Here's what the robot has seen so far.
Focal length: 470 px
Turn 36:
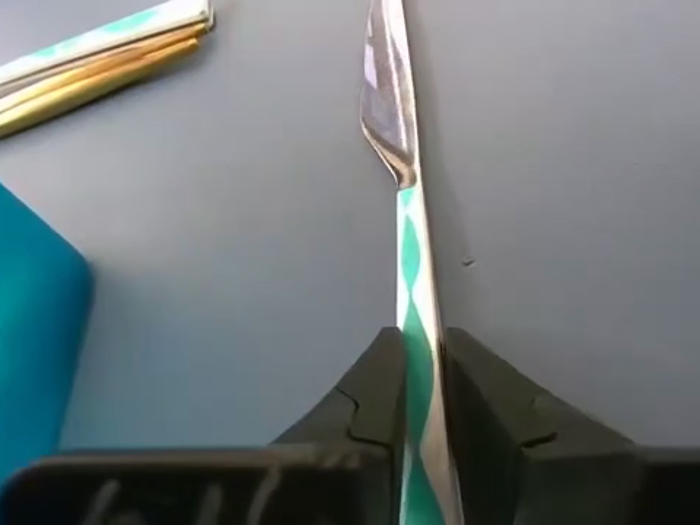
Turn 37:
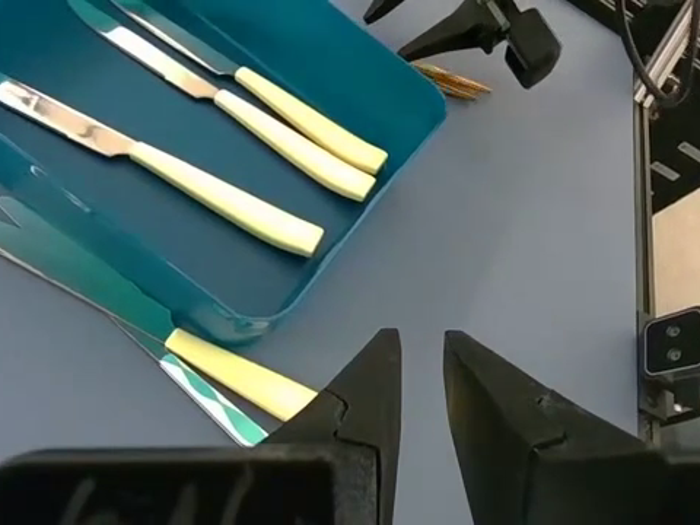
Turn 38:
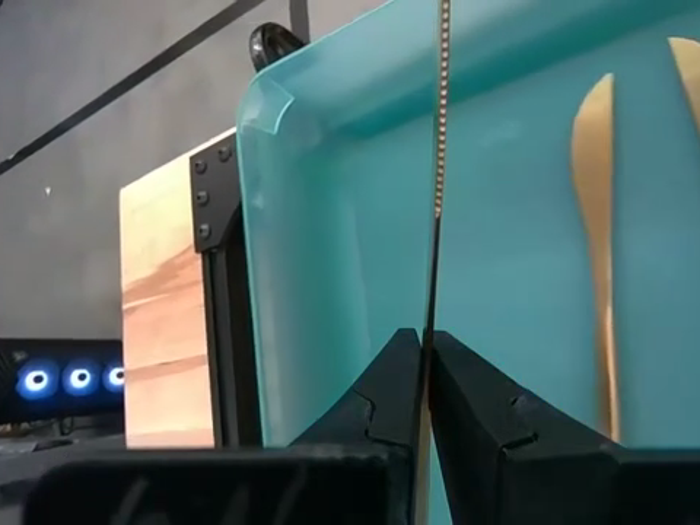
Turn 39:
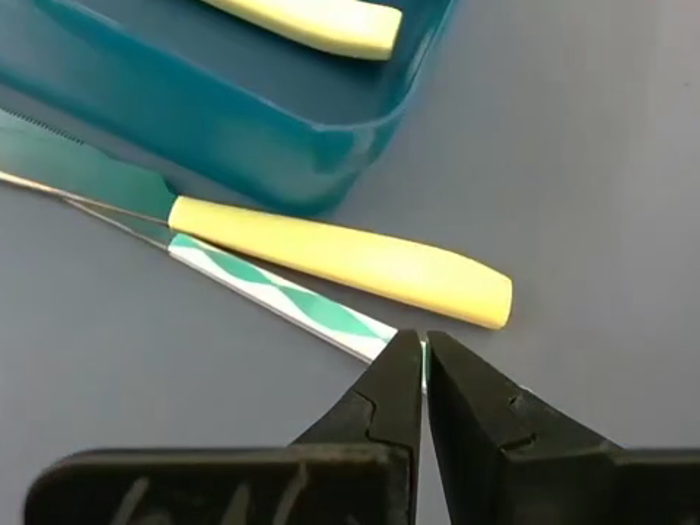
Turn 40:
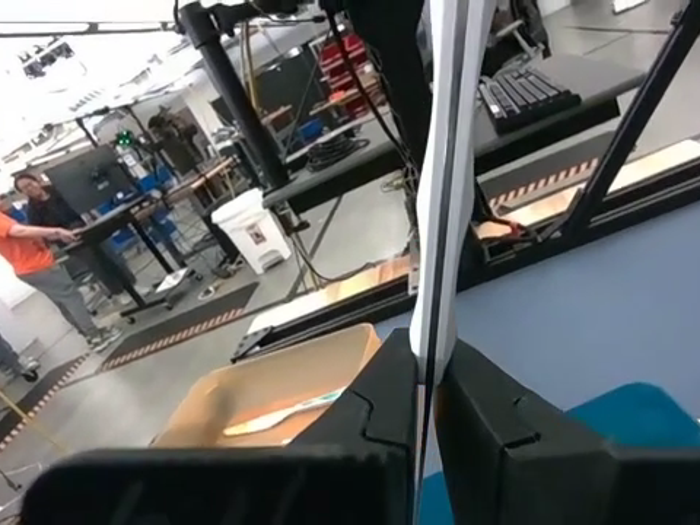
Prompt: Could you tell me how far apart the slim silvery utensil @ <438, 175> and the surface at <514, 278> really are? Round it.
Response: 54 cm

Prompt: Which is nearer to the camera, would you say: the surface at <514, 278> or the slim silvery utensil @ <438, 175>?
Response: The slim silvery utensil @ <438, 175>

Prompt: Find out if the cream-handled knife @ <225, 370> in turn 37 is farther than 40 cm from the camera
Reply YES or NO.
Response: NO

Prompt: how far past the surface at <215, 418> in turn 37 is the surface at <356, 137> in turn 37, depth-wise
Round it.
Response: 9 cm

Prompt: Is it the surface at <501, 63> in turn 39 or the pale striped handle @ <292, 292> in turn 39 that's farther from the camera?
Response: The surface at <501, 63> in turn 39

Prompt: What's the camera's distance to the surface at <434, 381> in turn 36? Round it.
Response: 9 cm

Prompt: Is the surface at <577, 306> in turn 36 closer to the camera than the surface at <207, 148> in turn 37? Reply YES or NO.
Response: YES

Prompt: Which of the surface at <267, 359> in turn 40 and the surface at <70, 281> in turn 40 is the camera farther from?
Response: The surface at <70, 281> in turn 40

